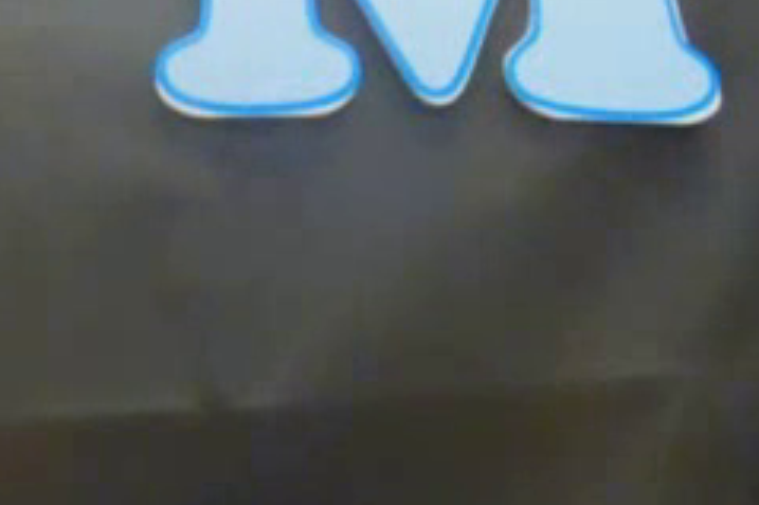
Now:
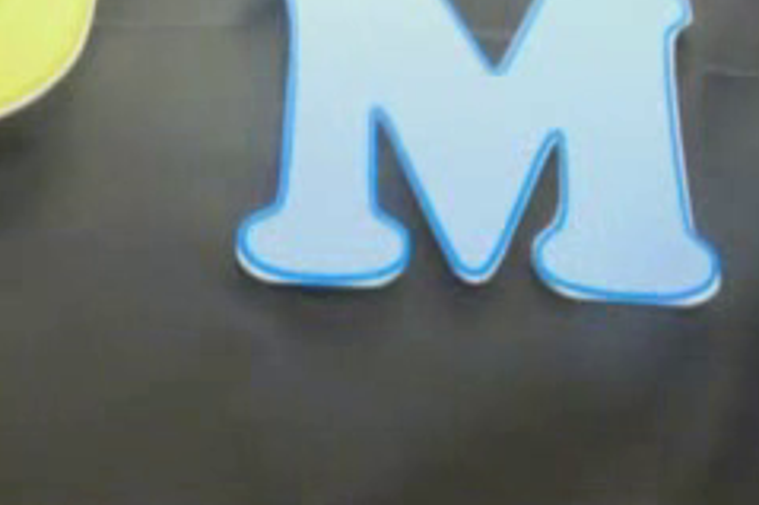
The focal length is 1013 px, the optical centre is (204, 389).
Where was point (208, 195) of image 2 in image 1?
[119, 30]
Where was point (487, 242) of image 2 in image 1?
[450, 59]
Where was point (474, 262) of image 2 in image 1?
[437, 81]
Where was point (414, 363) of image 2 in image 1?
[375, 203]
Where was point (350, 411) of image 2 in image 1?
[305, 267]
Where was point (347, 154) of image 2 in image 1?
out of view
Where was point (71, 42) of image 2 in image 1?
out of view
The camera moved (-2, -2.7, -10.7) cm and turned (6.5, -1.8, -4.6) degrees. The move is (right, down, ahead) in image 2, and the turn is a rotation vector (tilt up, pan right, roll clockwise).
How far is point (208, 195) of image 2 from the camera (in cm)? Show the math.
Match in image 1: (119, 30)
Lens distortion: too large to triangulate
Depth ≈ 73.9 cm
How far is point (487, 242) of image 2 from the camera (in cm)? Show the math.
Match in image 1: (450, 59)
Lens distortion: too large to triangulate
Depth ≈ 74.1 cm
